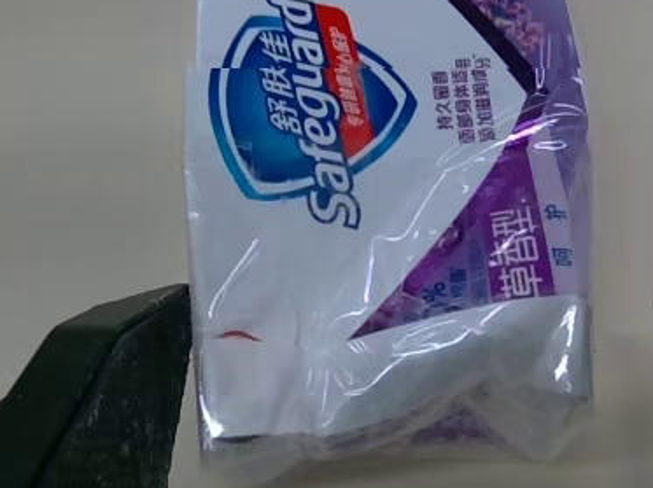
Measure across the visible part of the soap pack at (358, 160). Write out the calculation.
Real span ≈ 5.8 cm
Edge pixels: (186, 162), (588, 159)
Span in the image = √((588 - 186)² + (162 - 159)²) = 402 px
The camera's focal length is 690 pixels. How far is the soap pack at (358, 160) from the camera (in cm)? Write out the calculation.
Depth = focal length · real span / span in the image = 690 · 5.8 / 402 = 10.0 cm
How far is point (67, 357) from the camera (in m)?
0.07
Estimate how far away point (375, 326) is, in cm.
8.9
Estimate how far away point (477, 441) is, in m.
0.10
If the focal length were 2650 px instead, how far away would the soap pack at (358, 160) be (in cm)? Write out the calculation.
Depth = focal length · real span / span in the image = 2650 · 5.8 / 402 = 38.2 cm
